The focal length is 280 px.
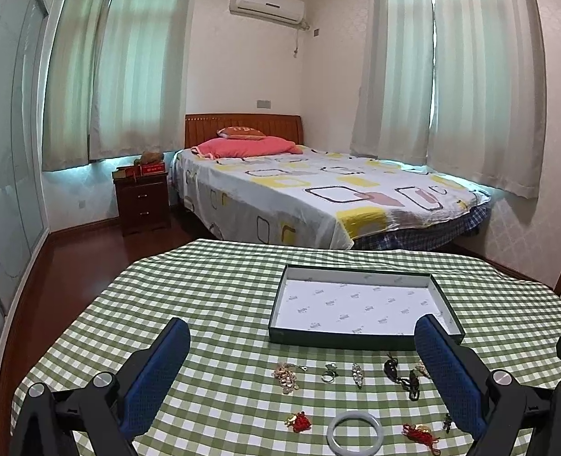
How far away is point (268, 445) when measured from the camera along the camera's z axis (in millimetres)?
246

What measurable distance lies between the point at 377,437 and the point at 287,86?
10.867 feet

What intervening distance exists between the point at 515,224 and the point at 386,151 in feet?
3.925

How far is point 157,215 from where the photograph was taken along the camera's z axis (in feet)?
7.256

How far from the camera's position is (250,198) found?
122.3cm

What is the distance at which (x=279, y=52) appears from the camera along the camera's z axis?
9.026ft

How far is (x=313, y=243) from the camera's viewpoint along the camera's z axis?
90.3 cm

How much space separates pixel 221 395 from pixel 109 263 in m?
1.755

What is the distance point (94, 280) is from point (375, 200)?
166.3 cm

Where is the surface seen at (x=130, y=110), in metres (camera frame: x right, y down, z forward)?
(-1.355, -1.056, 2.072)

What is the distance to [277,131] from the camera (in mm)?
3002

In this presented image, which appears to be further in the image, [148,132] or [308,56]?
[308,56]

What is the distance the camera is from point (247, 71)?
2.658 meters

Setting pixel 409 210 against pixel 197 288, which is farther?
pixel 409 210

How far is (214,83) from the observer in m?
2.514

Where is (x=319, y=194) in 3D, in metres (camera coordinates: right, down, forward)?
(0.144, -0.125, 1.031)
